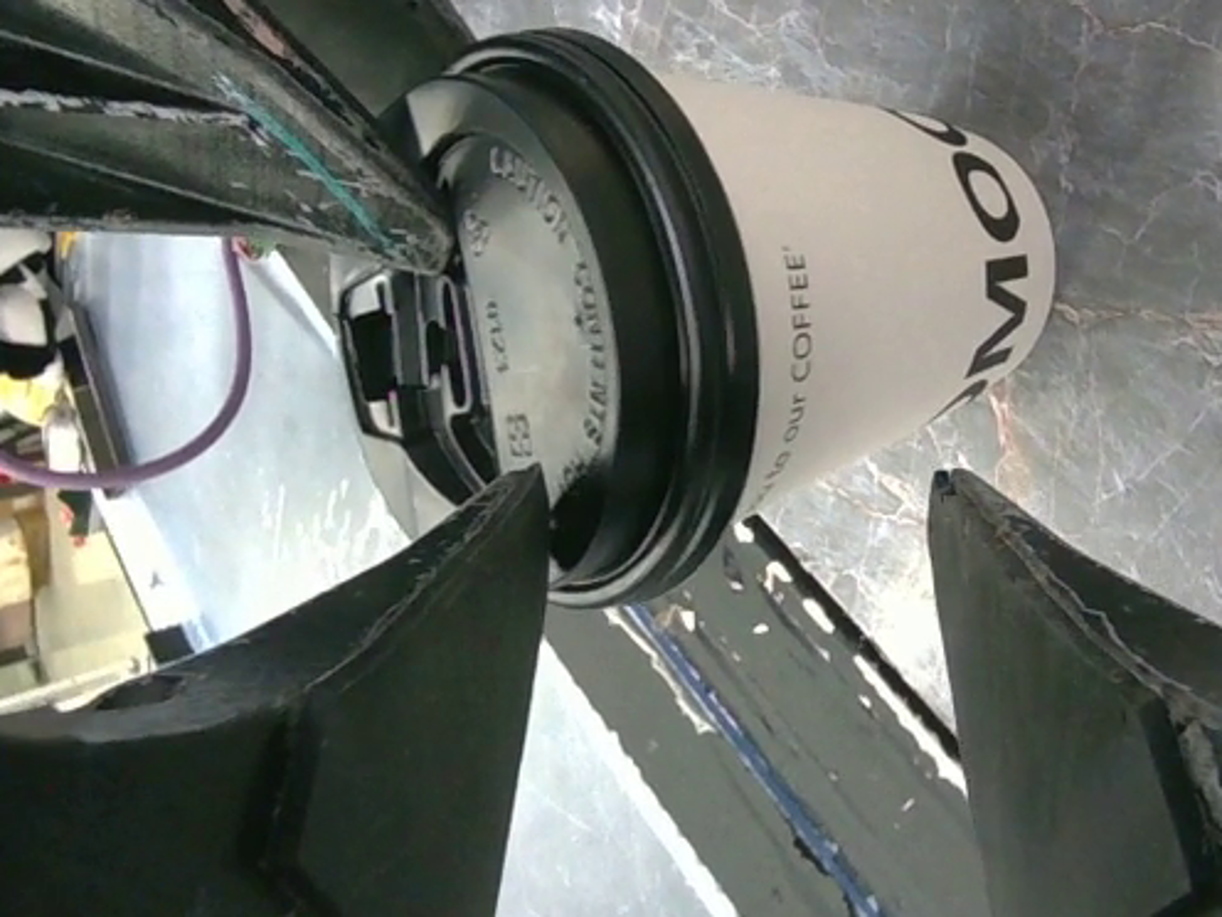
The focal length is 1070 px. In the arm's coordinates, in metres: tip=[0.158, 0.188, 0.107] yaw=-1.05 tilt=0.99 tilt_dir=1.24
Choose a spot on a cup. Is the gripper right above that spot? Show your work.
Cup: pixel (745, 284)
Where the gripper would land: (739, 493)
Offset right in the picture ≈ 0.006 m
Offset up in the picture ≈ 0.030 m
Picture right, in the arm's axes = (cos(yaw), sin(yaw)) = (cos(-1.05), sin(-1.05)) = (0.498, -0.867)
Picture up, in the arm's axes = (-sin(yaw), cos(yaw)) = (0.867, 0.498)
Move = offset right · picture right + offset up · picture up = 0.006 · (0.498, -0.867) + 0.030 · (0.867, 0.498) = (0.029, 0.010) m
Target = tip + move = (0.158, 0.188) + (0.029, 0.010) = (0.187, 0.198) m
Length of the move = √(0.029² + 0.010²) = 0.031 m
Lined up (within 0.02 m)? 0.031 ≥ 0.02, so no
